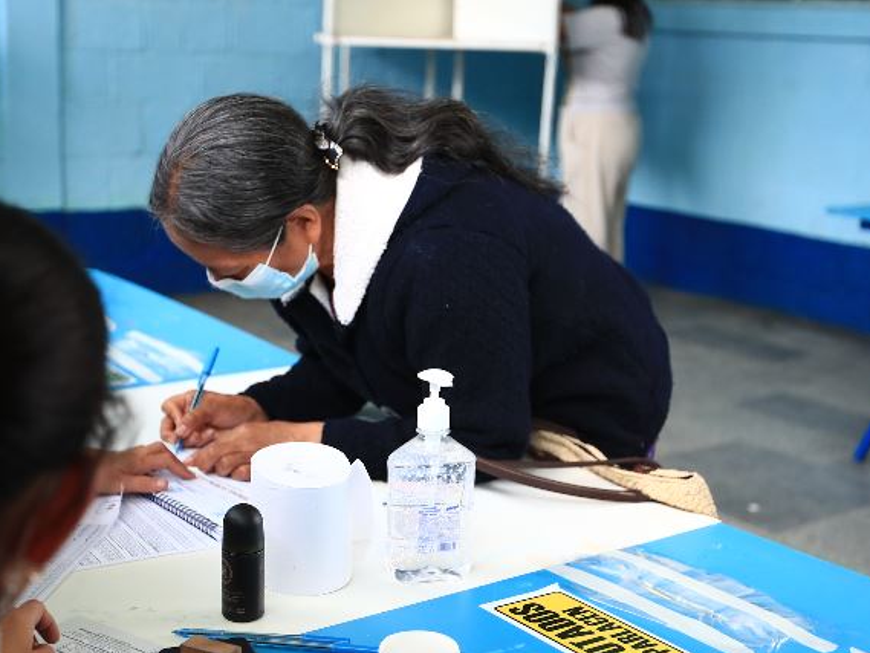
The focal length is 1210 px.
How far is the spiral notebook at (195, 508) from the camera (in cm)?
139.9
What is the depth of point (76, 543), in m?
1.244
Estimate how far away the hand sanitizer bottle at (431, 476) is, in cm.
119.1
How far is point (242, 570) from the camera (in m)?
1.082
